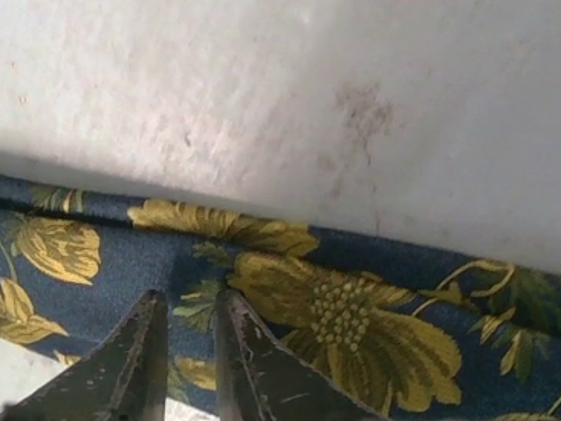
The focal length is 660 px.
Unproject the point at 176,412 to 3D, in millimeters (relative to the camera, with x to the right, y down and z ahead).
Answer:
(-29, 56, 180)

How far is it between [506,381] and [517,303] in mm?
14

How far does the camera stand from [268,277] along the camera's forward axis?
0.442ft

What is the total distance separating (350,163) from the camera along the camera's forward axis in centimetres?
12.9

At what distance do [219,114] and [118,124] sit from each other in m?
0.026

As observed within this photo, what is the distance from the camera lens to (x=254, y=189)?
0.458ft

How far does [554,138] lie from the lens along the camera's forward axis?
0.375 feet

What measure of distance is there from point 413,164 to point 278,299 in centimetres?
3.7

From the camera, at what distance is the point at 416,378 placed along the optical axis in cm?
12.7

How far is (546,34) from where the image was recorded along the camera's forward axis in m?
0.108

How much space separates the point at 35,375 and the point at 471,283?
5.52 inches

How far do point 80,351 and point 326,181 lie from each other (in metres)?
0.082

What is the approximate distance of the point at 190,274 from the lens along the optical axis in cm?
14.2

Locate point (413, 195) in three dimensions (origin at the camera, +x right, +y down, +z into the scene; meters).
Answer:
(0.024, -0.003, 0.127)

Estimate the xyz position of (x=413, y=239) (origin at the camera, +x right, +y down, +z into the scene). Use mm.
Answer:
(25, 6, 131)

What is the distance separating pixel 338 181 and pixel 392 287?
0.074 ft

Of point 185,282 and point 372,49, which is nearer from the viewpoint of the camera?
point 372,49

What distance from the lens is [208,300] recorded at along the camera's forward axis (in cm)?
14.3

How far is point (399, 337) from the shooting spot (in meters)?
0.126

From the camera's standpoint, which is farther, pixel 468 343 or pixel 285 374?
pixel 468 343

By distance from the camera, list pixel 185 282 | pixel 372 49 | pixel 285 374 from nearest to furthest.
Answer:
pixel 285 374 < pixel 372 49 < pixel 185 282

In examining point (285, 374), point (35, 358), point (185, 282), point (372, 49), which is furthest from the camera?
point (35, 358)
